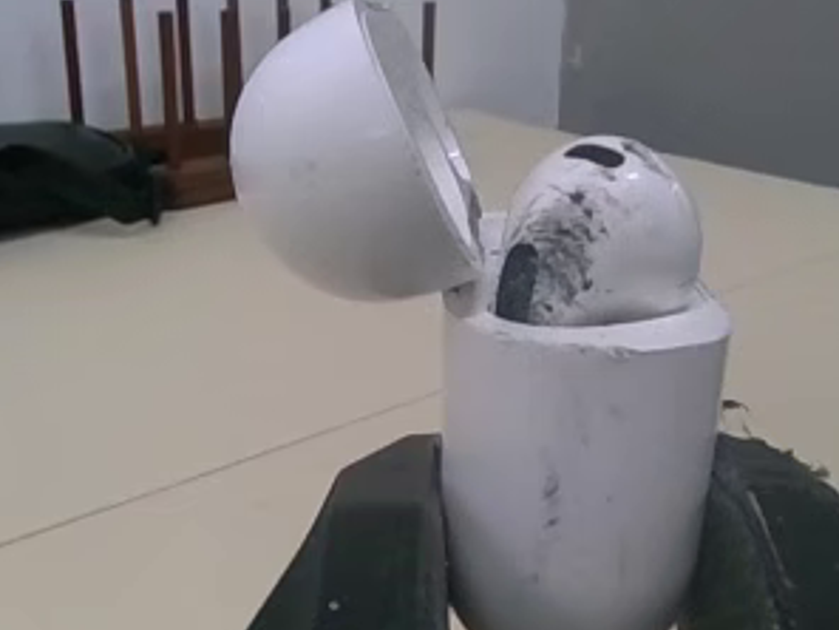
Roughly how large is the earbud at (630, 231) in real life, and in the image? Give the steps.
Real size ≈ 1.3 cm
Endpoints: (505, 231), (698, 231)
Size in the image = 698 − 505 = 193 px
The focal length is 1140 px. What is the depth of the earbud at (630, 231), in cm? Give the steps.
Depth = focal length × real size / size in the image = 1140 × 1.3 / 193 = 7.7 cm
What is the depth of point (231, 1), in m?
0.705
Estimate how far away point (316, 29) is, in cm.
7.6
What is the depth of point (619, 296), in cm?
7.7
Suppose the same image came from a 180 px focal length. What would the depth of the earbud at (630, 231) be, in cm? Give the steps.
Depth = focal length × real size / size in the image = 180 × 1.3 / 193 = 1.2 cm
